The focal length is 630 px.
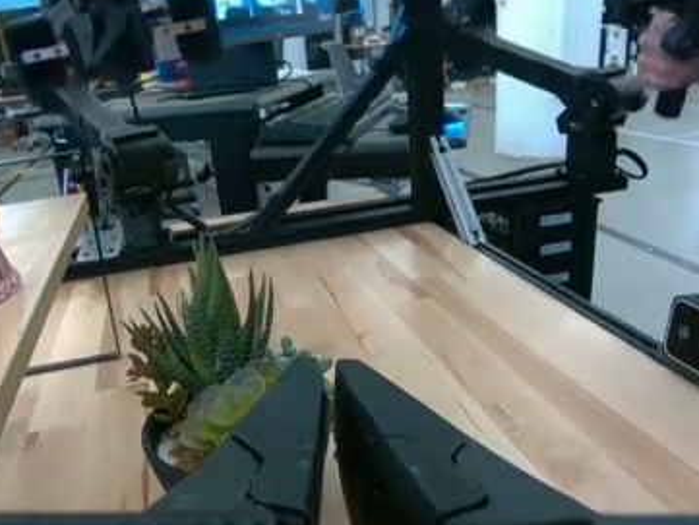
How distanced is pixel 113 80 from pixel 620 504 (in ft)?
1.60

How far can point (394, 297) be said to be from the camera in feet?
2.02

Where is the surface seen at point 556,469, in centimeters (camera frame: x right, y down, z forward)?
(11.9, 12.0, 37.8)

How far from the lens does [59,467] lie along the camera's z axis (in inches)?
15.47

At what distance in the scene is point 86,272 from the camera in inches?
27.79

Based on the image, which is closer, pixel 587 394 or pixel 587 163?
pixel 587 394

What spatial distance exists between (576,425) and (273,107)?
758mm

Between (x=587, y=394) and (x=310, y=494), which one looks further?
(x=587, y=394)

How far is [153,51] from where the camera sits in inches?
21.06

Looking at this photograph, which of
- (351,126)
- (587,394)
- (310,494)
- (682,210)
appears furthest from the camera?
(682,210)

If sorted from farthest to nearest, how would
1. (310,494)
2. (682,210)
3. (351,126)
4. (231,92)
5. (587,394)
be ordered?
(682,210) > (231,92) > (351,126) > (587,394) > (310,494)

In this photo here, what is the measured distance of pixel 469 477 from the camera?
6.7cm

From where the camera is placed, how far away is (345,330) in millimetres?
557

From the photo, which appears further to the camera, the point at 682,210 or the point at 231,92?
the point at 682,210

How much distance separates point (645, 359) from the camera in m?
0.49

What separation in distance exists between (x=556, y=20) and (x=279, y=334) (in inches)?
141.71

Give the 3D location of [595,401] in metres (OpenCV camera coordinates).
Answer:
(0.162, 0.094, 0.440)

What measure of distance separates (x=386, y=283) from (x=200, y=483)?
1.926 ft

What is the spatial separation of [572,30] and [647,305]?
2.12m

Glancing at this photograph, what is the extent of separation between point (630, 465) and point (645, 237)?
8.139 feet

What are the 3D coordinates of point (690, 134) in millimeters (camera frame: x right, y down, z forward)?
(1969, -743, 3936)

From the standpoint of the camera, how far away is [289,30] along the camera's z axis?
126.1 centimetres

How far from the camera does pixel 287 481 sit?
0.06m
